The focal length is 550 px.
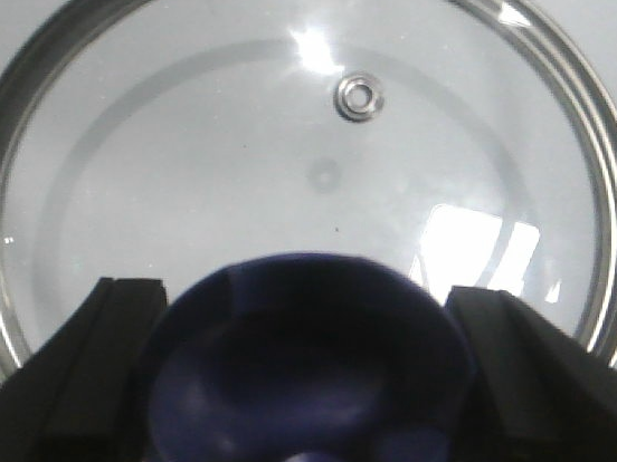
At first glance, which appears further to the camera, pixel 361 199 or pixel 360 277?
pixel 361 199

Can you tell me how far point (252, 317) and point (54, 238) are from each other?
118mm

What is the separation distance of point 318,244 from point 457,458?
0.099m

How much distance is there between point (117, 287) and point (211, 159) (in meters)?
0.080

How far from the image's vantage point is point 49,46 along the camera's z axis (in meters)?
0.136

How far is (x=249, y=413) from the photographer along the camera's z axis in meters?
0.090

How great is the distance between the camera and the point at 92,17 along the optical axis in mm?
137

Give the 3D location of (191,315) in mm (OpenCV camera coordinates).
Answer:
(-18, 13, 87)

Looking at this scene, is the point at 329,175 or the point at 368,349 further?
the point at 329,175

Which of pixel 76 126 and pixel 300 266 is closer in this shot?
pixel 300 266

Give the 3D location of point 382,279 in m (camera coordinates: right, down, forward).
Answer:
(0.012, 0.008, 0.088)

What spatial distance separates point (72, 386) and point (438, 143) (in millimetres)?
129

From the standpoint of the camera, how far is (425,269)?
186mm

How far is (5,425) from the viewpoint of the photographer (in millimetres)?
70

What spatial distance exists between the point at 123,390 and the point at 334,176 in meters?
0.109

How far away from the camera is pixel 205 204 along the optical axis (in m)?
0.177

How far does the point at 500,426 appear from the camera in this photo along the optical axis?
0.258 ft

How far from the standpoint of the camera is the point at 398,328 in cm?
9.0

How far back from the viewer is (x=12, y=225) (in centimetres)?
17.8

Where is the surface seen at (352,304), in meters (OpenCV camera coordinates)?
(0.007, 0.012, 0.089)

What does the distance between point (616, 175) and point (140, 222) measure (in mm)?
142
